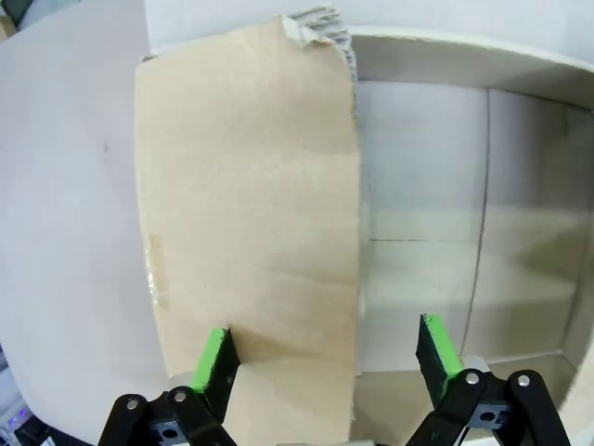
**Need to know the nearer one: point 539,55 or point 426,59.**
point 539,55

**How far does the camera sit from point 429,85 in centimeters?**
23.4

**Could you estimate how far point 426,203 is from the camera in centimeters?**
25.3

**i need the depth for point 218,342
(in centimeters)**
12.8

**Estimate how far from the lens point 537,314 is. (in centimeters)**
25.9

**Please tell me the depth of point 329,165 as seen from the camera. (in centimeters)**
11.6

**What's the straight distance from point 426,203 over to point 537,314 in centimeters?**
16.5

